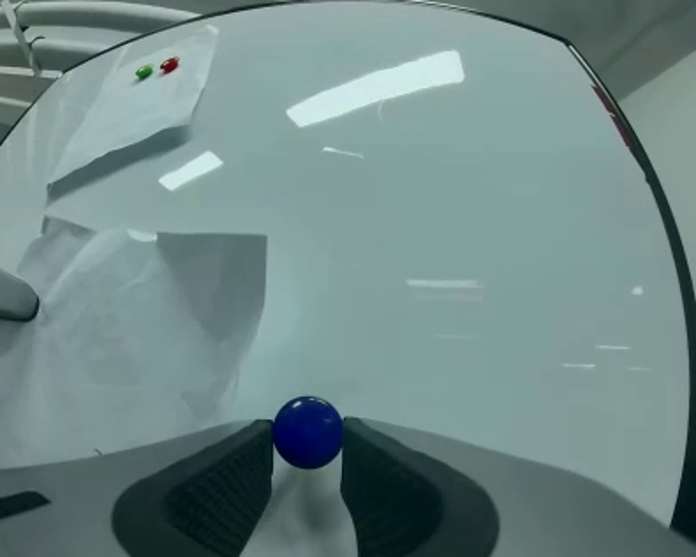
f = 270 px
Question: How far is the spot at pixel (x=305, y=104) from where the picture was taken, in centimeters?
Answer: roughly 20.2 centimeters

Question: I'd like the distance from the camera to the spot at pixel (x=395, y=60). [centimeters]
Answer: roughly 23.1 centimeters

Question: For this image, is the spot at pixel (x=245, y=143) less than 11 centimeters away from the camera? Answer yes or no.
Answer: no

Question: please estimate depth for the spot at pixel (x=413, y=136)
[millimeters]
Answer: roughly 184 millimeters

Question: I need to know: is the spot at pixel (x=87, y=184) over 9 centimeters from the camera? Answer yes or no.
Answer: yes

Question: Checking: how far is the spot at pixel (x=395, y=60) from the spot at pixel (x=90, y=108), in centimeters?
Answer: roughly 42.1 centimeters

